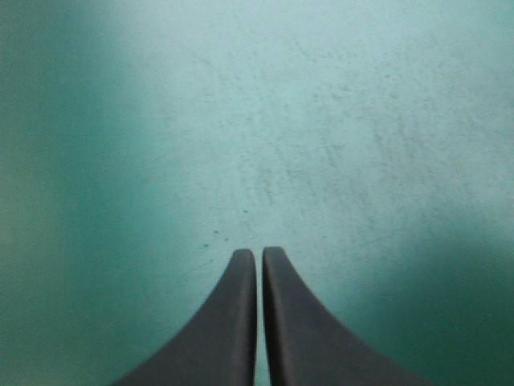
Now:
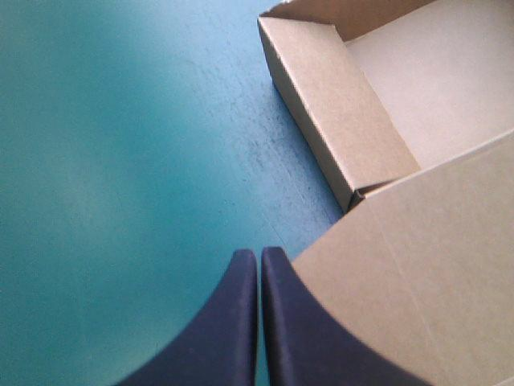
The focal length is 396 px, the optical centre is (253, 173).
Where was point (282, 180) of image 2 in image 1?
[293, 221]
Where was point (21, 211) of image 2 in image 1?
out of view
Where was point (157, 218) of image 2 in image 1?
[123, 233]
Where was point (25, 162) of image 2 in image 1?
out of view
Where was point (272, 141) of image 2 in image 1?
[287, 171]
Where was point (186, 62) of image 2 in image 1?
[202, 61]
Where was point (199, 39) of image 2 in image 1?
[222, 42]
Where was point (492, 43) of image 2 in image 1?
out of view
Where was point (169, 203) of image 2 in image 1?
[144, 217]
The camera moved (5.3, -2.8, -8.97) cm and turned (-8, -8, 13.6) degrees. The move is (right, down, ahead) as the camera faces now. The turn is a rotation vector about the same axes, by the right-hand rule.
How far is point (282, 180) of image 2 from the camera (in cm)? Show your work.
Match in image 1: (293, 221)
Lens distortion: small
Corrected for the turn = (293, 221) rotated by (8, 8, -13.6) degrees = (353, 149)
Disparity in x = 353 - 282 = 71 px
Pixels from centre = 353 - 253 = 100 px
Depth = (focal length · move right - pixels from centre · move ahead) / disparity = (396 · 5.3 - 100 · (-8.97)) / 71 = (2098.8 - (-897)) / 71 = 2995.8 / 71 = 42.2 cm
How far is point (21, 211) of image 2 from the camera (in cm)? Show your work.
Match in image 1: out of view, so can't triangulate
Estimated depth ≈ 46.5 cm
